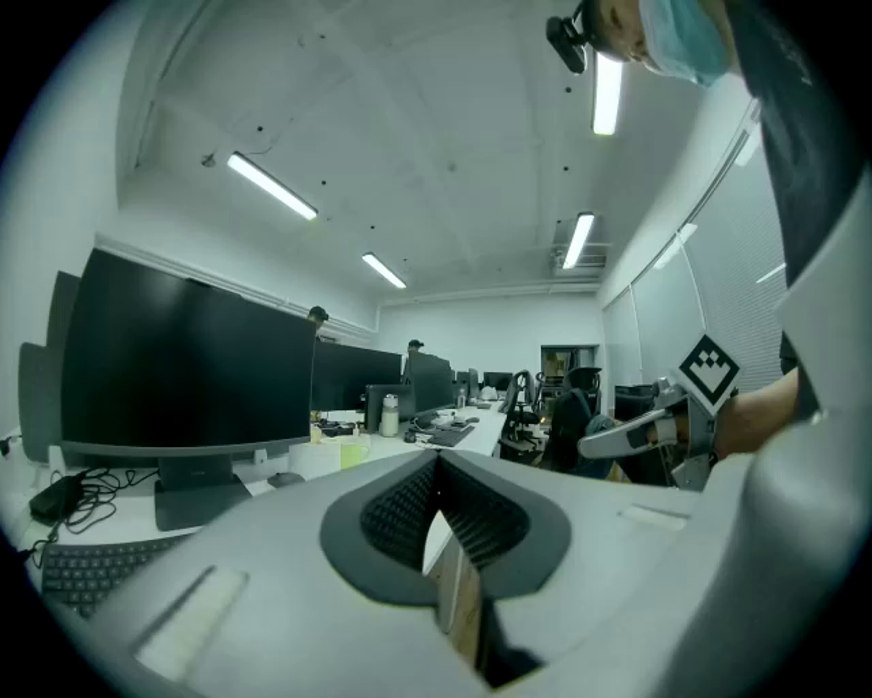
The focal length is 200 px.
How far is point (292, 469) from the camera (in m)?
0.440
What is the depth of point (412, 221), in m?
3.118
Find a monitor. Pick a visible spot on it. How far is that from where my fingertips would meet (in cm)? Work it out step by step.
Where the fingertips would meet: at (449, 442), depth ≈ 11.0 cm
Monitor: at (344, 371), depth ≈ 109.3 cm
Forward = object depth - fingertip depth = 109.3 - 11.0 = 98.3 cm
Right of the fingertips ≈ -52.0 cm
Down from the fingertips ≈ 8.0 cm
Straight-line distance = √(forward² + right² + down²) = √(98.3² + (-52.0)² + 8.0²) = 111.5 cm
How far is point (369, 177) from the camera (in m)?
2.270
